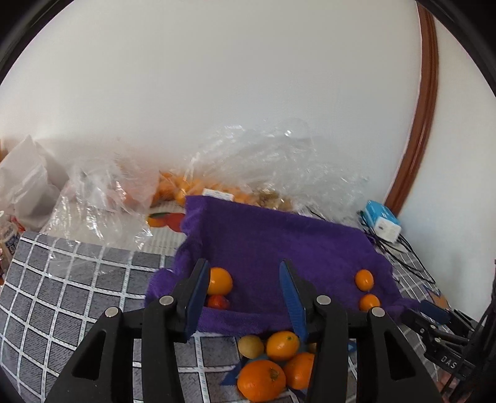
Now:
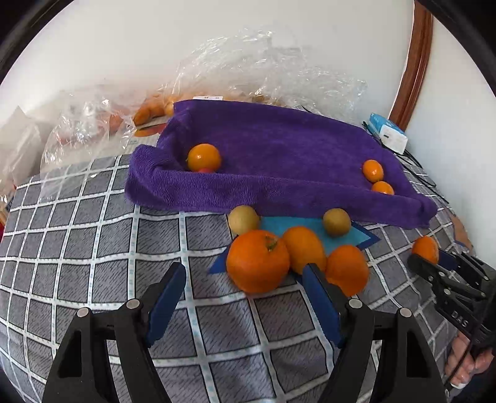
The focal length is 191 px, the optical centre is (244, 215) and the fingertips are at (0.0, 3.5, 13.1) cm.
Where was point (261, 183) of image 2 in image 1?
[267, 320]
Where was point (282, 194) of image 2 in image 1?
[284, 325]
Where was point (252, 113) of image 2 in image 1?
[260, 219]
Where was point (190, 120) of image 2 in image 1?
[202, 228]
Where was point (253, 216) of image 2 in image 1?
[259, 345]
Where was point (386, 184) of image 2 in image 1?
[374, 297]
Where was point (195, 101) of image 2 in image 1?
[206, 198]
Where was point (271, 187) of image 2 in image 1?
[275, 322]
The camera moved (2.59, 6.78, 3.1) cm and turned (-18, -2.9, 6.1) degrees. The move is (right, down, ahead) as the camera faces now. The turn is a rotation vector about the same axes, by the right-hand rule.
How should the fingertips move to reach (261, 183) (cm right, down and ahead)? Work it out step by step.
Same point in image 1: (267, 320)
Lens distortion: too large to triangulate
Depth ~ 14.9 cm
Right of the camera = (x - centre x) * depth / focal length = (261 - 244) * 14.9 / 191 = 1.3 cm
Down from the camera = (y - centre y) * depth / focal length = (183 - 215) * 14.9 / 191 = -2.5 cm
From the fingertips = (right, down, depth) - fingertips = (1.3, -2.5, 14.9) - (0.0, 3.5, 13.1) = (1.3, -6.0, 1.8) cm
Would closing now pinch that exact spot? no
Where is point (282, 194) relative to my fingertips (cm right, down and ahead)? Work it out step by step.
Same point in image 1: (284, 325)
Lens distortion: too large to triangulate
Depth ~ 15.5 cm
Right of the camera = (x - centre x) * depth / focal length = (282 - 244) * 15.5 / 191 = 3.1 cm
Down from the camera = (y - centre y) * depth / focal length = (194 - 215) * 15.5 / 191 = -1.7 cm
From the fingertips = (right, down, depth) - fingertips = (3.1, -1.7, 15.5) - (0.0, 3.5, 13.1) = (3.1, -5.2, 2.4) cm
Would closing now pinch that exact spot? no
